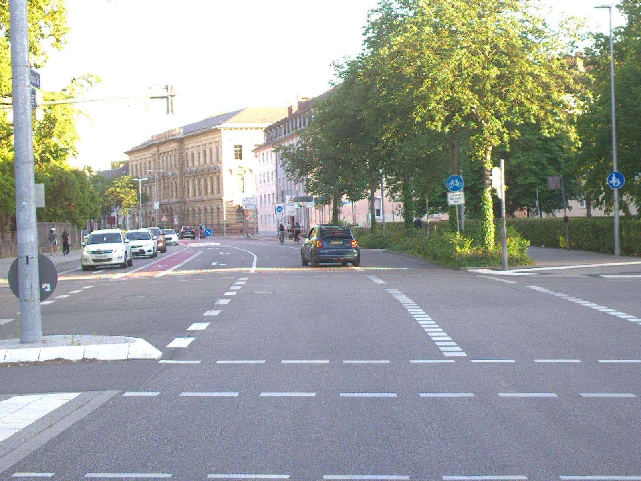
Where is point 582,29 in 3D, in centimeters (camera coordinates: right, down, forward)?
(795, -635, 4144)

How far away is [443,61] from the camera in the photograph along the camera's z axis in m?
40.1

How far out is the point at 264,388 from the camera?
12771mm

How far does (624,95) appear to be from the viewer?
47.3 meters

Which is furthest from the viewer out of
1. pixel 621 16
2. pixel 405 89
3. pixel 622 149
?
pixel 622 149

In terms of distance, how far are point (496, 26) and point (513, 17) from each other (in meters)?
0.92

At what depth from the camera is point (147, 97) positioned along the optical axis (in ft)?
137

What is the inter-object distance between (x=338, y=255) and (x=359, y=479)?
39171mm

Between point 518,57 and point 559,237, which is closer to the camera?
point 518,57

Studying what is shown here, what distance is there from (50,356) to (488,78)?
31.3m

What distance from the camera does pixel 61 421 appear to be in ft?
34.7

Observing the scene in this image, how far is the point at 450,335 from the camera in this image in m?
18.6

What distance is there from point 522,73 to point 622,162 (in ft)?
34.9

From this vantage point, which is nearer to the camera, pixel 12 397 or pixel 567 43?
pixel 12 397

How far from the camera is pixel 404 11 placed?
165ft

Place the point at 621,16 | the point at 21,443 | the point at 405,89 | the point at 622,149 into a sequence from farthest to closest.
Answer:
the point at 622,149
the point at 405,89
the point at 621,16
the point at 21,443

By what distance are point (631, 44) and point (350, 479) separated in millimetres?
48278

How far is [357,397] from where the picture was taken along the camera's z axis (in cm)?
1213

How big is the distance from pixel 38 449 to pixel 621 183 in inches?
1574

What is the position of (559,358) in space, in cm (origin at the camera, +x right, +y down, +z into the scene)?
(270, 133, 1554)

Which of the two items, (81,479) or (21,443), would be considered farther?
(21,443)

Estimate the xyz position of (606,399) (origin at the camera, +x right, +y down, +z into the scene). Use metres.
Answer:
(2.50, 1.38, 11.97)

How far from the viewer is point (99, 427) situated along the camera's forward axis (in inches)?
404
